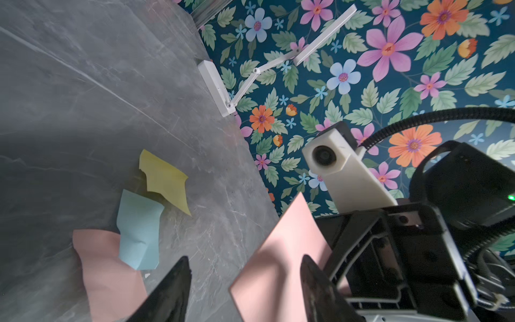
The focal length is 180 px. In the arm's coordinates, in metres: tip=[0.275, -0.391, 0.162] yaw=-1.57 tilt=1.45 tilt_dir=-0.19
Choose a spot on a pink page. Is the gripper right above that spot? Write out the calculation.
Pink page: at (281, 251)
Where the gripper would land: (249, 263)
Offset right in the image ≈ 0.005 m
Offset up in the image ≈ 0.005 m
Image right, in the arm's axes = (cos(yaw), sin(yaw)) = (cos(-1.57), sin(-1.57)) = (0.001, -1.000)
Image up, in the arm's axes = (-sin(yaw), cos(yaw)) = (1.000, 0.001)
Move = offset right × image right + offset up × image up = 0.005 × (0.001, -1.000) + 0.005 × (1.000, 0.001) = (0.005, -0.005) m
New position = tip + move = (0.275, -0.391) + (0.005, -0.005) = (0.280, -0.396) m
Distance to move = √(0.005² + (-0.005)²) = 0.007 m
Lined up (within 0.02 m)? 0.007 < 0.02, so yes
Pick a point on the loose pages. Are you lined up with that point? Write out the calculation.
Loose pages: at (139, 231)
Where the gripper would land: (249, 263)
Offset right in the image ≈ 0.005 m, ignoring height (the point only appears left of the landing spot because of the viewpoint)
Offset up in the image ≈ 0.066 m
Image right, in the arm's axes = (cos(yaw), sin(yaw)) = (cos(-1.57), sin(-1.57)) = (0.001, -1.000)
Image up, in the arm's axes = (-sin(yaw), cos(yaw)) = (1.000, 0.001)
Move = offset right × image right + offset up × image up = 0.005 × (0.001, -1.000) + 0.066 × (1.000, 0.001) = (0.066, -0.005) m
New position = tip + move = (0.275, -0.391) + (0.066, -0.005) = (0.341, -0.396) m
Distance to move = √(0.066² + (-0.005)²) = 0.066 m
Lined up (within 0.02 m)? 0.066 ≥ 0.02, so no
